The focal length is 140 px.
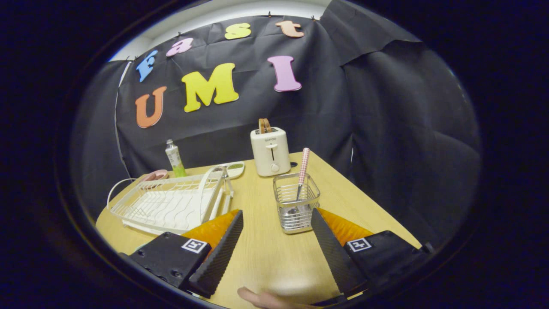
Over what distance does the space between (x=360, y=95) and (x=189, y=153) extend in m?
1.095

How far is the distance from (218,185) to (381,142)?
762mm

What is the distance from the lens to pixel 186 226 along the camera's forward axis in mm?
234

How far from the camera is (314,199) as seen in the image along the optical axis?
0.205 metres

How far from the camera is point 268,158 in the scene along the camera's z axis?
0.462 m

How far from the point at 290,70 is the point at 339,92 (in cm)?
33.9

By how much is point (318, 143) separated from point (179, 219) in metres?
0.800

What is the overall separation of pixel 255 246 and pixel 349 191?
0.289 metres

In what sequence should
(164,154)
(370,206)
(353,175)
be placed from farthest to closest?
(353,175) > (164,154) > (370,206)

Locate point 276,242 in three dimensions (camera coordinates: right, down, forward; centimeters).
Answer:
(-0.5, 17.7, 20.7)

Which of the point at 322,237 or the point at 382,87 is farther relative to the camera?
the point at 382,87

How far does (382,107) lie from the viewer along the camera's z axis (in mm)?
501

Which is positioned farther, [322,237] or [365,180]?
[365,180]

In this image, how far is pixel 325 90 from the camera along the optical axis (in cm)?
71.0

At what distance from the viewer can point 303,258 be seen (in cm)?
15.9

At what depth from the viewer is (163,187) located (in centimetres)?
44.9

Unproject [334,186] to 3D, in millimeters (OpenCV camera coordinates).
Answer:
(164, 96, 376)

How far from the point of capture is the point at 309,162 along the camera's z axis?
1.924 feet

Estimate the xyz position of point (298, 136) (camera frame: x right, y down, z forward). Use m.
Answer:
(0.116, -0.139, 0.780)

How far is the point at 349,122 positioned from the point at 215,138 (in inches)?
32.84

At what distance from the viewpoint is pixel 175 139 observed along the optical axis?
65.9cm

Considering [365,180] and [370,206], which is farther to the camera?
[365,180]

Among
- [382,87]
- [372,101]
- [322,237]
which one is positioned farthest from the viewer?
[372,101]
